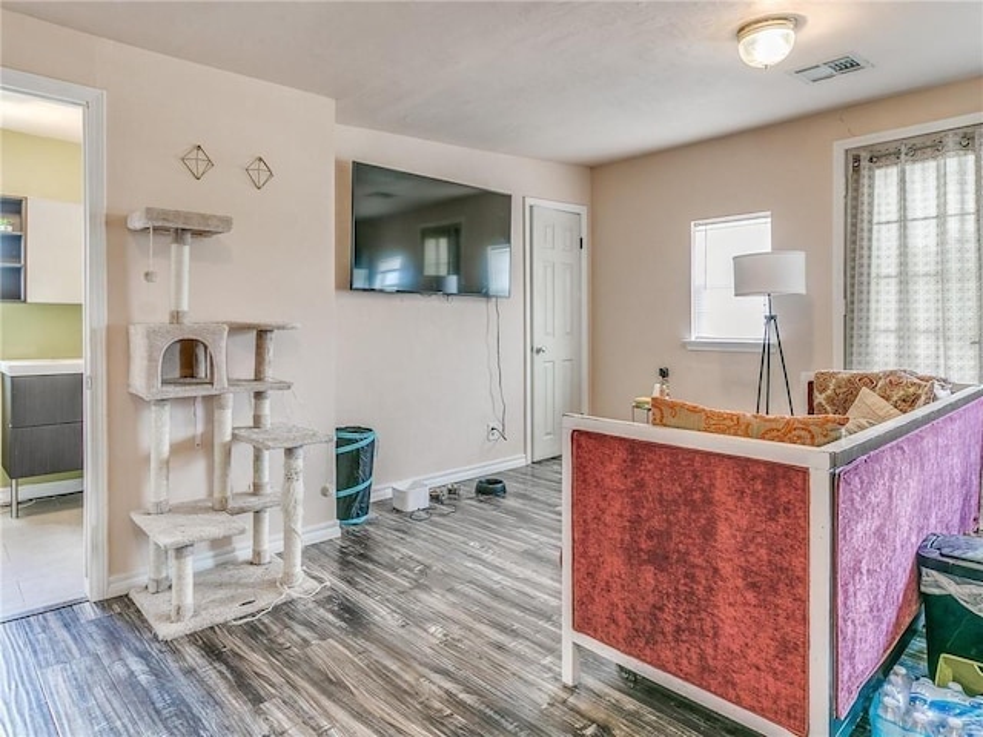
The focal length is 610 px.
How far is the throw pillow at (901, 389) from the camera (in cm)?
286.7
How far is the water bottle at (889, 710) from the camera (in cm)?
168.0
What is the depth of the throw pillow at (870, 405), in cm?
255.7
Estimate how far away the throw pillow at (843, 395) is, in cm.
329.7
